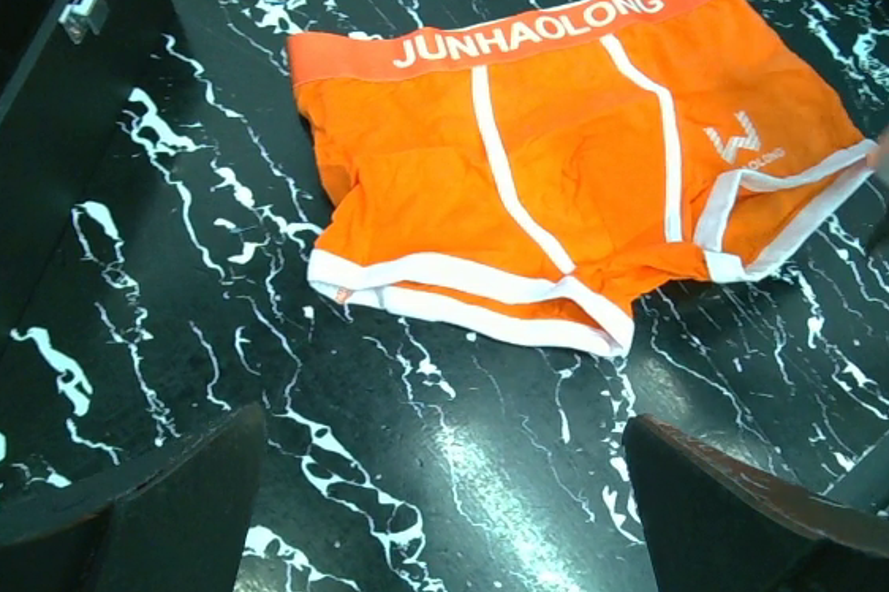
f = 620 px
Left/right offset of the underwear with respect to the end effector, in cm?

Best guess: 5cm to the right.

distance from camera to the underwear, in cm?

I'd estimate 36cm.

